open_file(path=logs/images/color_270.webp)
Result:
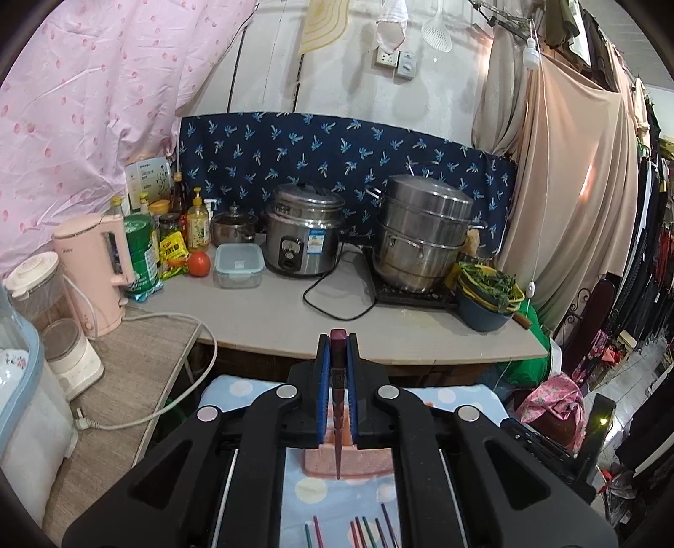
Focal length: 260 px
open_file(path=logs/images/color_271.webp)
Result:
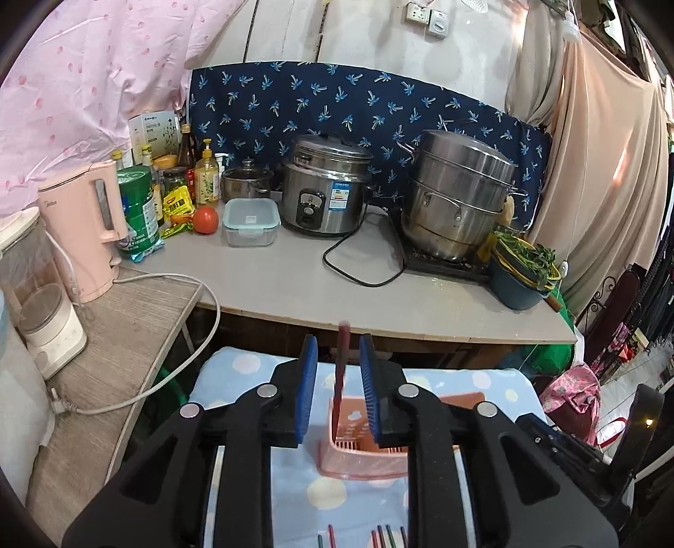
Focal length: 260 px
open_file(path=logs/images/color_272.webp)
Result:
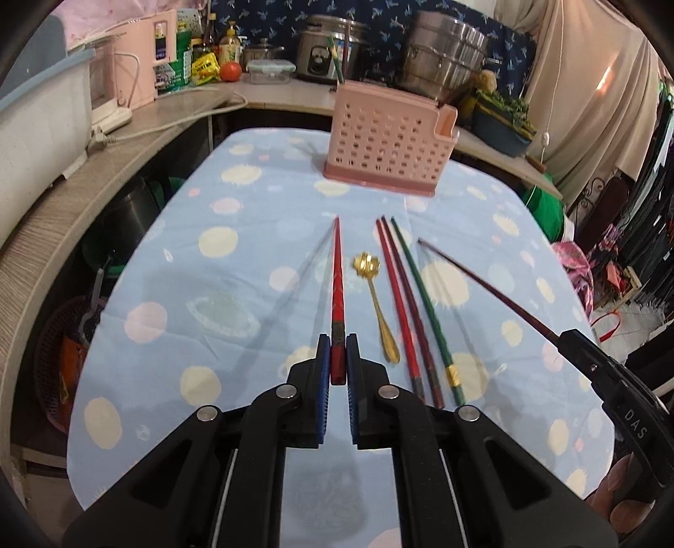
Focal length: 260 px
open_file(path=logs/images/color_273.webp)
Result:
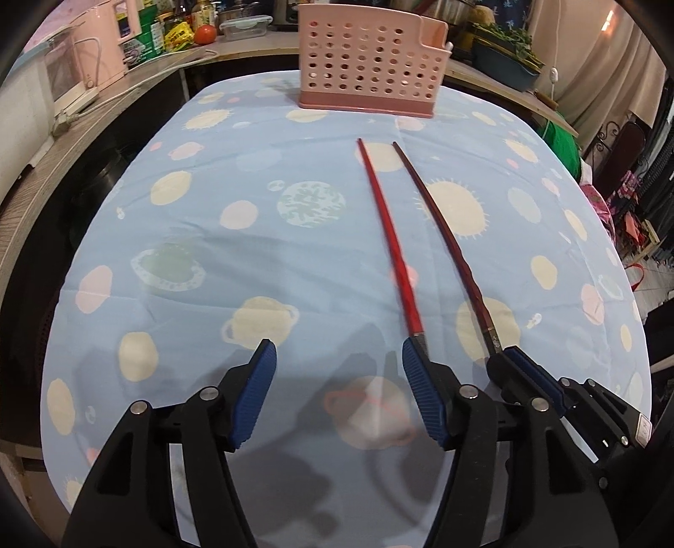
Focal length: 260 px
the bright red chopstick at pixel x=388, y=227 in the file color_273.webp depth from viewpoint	7.1 inches
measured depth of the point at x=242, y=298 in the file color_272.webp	8.8 inches
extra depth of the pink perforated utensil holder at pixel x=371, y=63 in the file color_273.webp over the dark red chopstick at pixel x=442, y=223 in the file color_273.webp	1.5 inches
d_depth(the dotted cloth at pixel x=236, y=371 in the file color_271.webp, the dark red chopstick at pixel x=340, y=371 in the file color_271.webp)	6.8 inches
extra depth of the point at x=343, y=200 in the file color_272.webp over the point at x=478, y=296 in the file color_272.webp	2.6 inches
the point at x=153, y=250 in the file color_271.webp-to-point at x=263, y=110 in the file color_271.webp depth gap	9.2 inches
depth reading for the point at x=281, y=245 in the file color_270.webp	29.4 inches
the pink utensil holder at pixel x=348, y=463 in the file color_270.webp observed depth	11.6 inches
